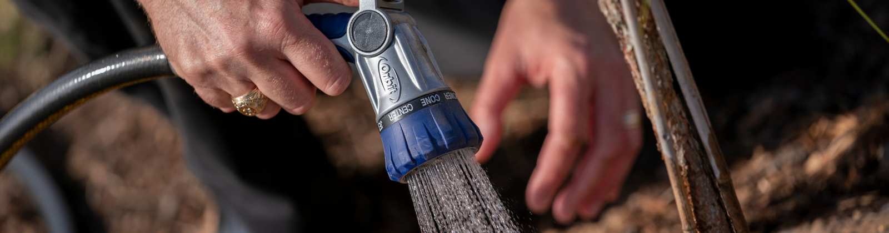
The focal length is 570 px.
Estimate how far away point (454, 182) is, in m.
0.354
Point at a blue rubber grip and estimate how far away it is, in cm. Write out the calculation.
Pixel: (428, 137)
Edges: (386, 155), (469, 119)
Span in pixels = √((469 − 386)² + (155 − 119)²) = 90 px
Physical span ≈ 5.2 cm
Distance = focal length × physical span / span in pixels = 570 × 5.2 / 90 = 32.9 cm
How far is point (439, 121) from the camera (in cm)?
32.5
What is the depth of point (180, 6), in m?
0.384
